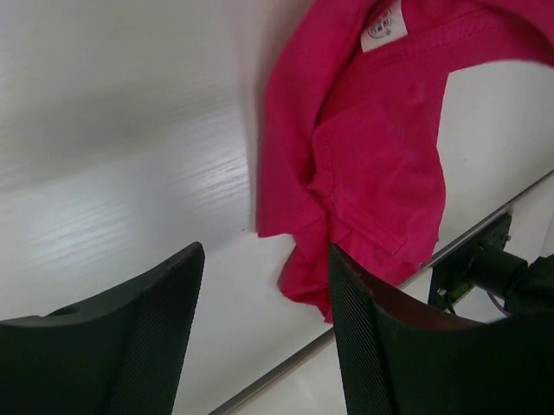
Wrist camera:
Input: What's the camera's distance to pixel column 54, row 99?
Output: roughly 6.2 inches
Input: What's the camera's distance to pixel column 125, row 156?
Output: roughly 7.3 inches
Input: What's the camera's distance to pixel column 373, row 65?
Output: roughly 8.3 inches
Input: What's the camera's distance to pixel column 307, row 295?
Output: roughly 11.5 inches
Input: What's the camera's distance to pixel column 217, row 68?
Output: roughly 7.7 inches
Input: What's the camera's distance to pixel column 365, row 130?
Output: roughly 10.1 inches
